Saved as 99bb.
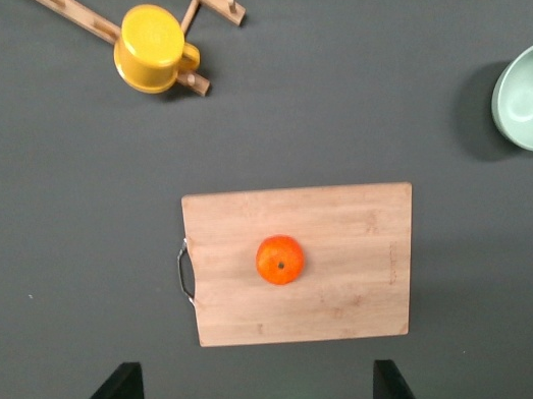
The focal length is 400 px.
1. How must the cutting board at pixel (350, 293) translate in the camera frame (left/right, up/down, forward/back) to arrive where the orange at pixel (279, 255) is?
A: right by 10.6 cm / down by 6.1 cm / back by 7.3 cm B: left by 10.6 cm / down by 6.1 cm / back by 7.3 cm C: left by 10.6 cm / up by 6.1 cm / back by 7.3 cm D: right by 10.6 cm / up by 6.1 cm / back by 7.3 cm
C
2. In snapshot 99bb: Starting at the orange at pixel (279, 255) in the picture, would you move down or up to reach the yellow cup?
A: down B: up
B
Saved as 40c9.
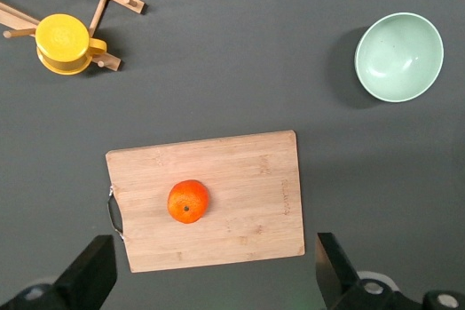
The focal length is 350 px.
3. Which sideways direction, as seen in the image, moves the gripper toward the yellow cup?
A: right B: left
B
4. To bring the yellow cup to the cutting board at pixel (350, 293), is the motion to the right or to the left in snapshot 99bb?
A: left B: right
B
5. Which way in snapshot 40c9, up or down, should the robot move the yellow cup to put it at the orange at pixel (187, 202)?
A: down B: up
A
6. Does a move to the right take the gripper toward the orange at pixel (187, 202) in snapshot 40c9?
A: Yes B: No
B
